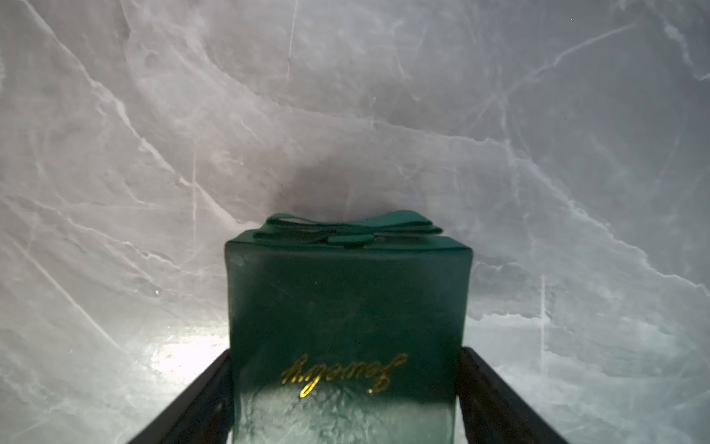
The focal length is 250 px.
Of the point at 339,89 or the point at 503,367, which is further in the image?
the point at 503,367

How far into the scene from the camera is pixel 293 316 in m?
0.083

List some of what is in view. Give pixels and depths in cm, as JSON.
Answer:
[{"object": "green box", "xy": [345, 295], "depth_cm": 8.4}]

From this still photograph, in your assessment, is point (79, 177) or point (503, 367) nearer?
point (79, 177)

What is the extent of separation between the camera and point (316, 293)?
8.3cm

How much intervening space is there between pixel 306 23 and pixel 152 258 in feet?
0.391

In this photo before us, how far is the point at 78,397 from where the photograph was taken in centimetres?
11.8

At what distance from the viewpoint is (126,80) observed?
0.103 metres

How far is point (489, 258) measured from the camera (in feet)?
0.422

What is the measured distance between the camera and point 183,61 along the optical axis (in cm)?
10.4

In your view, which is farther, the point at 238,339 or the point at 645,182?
the point at 645,182

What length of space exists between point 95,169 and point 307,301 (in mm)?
110

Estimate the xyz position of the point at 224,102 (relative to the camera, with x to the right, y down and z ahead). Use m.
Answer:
(-0.057, -0.048, 0.108)

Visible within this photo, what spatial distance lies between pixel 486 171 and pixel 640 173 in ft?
0.263

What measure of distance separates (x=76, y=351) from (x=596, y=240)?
25.8 centimetres

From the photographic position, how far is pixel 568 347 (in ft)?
0.455

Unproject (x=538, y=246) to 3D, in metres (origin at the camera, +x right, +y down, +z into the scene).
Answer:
(0.092, 0.012, 0.130)

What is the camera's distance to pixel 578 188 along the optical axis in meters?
0.128
